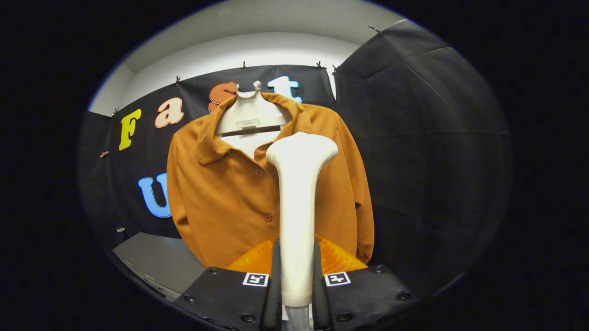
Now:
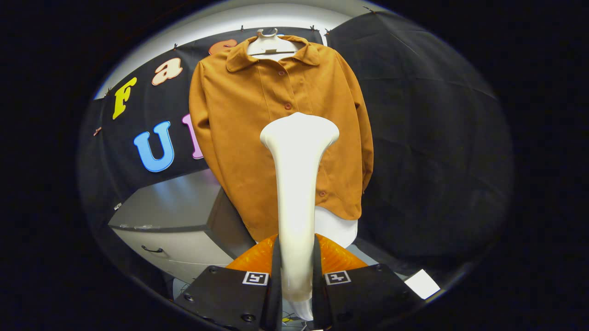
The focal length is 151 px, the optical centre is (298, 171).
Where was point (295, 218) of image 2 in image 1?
moved
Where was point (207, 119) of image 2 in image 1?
[184, 217]
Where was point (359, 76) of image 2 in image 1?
[368, 134]
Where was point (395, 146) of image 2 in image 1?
[405, 217]
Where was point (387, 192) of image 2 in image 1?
[394, 263]
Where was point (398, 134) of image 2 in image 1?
[410, 204]
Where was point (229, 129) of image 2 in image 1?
[206, 234]
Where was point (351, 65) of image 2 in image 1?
[360, 121]
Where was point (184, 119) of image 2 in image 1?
hidden
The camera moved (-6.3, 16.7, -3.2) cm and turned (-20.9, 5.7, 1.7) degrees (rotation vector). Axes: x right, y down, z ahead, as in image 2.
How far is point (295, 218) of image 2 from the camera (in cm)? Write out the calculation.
In image 1: it moved, so can't triangulate
Depth by eye ≈ 12.1 cm
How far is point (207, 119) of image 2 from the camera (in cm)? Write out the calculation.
In image 1: (184, 217)
Lens distortion: too large to triangulate
Depth by eye ≈ 27.8 cm
